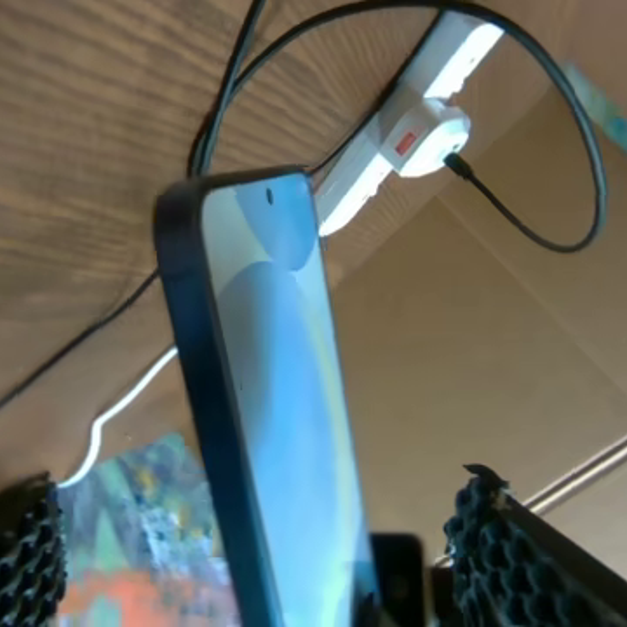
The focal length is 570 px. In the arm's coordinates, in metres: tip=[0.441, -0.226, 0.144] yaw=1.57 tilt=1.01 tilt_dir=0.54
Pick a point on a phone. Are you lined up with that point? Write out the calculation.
Phone: at (237, 249)
Going straight down, the gripper lands at: (236, 514)
Gap right in the picture ≈ 0.026 m
Gap up in the picture ≈ 0.016 m
Picture right, in the arm's axes = (cos(yaw), sin(yaw)) = (cos(1.57), sin(1.57)) = (0.001, 1.000)
Picture up, in the arm's axes = (-sin(yaw), cos(yaw)) = (-1.000, 0.001)
Move = gap right · picture right + gap up · picture up = 0.026 · (0.001, 1.000) + 0.016 · (-1.000, 0.001) = (-0.016, 0.026) m
Target = tip + move = (0.441, -0.226) + (-0.016, 0.026) = (0.425, -0.200) m
Distance to move = √((-0.016)² + 0.026²) = 0.031 m
Lined up (within 0.02 m)? 0.031 ≥ 0.02, so no
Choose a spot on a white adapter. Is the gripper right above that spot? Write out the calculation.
White adapter: at (417, 131)
Going straight down, the gripper lands at: (236, 514)
Gap right in the picture ≈ 0.246 m
Gap up in the picture ≈ -0.231 m (measured in the arm's xy plane; from this camera angle, the point appears above the landing spot)
Picture right, in the arm's axes = (cos(yaw), sin(yaw)) = (cos(1.57), sin(1.57)) = (0.001, 1.000)
Picture up, in the arm's axes = (-sin(yaw), cos(yaw)) = (-1.000, 0.001)
Move = gap right · picture right + gap up · picture up = 0.246 · (0.001, 1.000) + (-0.231) · (-1.000, 0.001) = (0.231, 0.246) m
Target = tip + move = (0.441, -0.226) + (0.231, 0.246) = (0.672, 0.020) m
Distance to move = √(0.231² + 0.246²) = 0.337 m
Lined up (within 0.02 m)? 0.337 ≥ 0.02, so no
